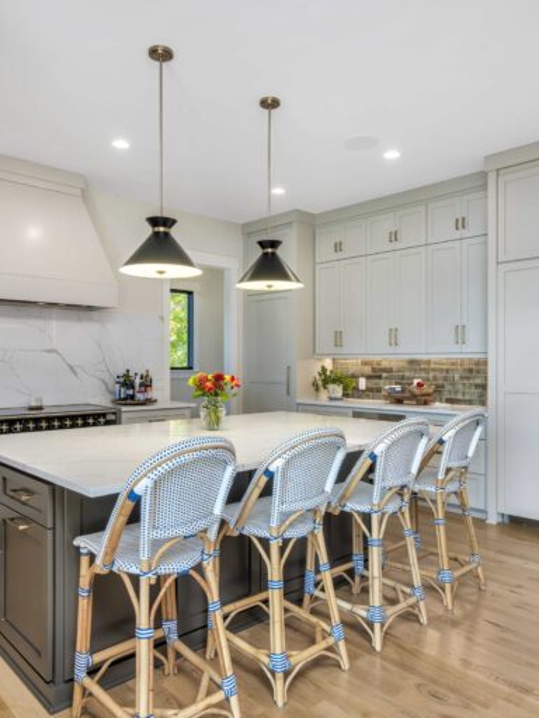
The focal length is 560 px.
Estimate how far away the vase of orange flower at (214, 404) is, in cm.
317.2
